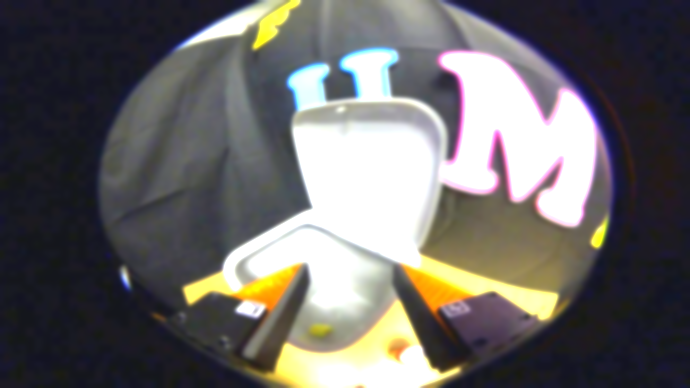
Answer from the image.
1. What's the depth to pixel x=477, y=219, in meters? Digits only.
0.281
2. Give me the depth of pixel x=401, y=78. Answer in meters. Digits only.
0.228
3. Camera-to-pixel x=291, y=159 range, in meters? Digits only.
0.581
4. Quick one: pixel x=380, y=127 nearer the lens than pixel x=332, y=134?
yep
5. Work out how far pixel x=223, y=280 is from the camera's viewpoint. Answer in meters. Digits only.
0.411
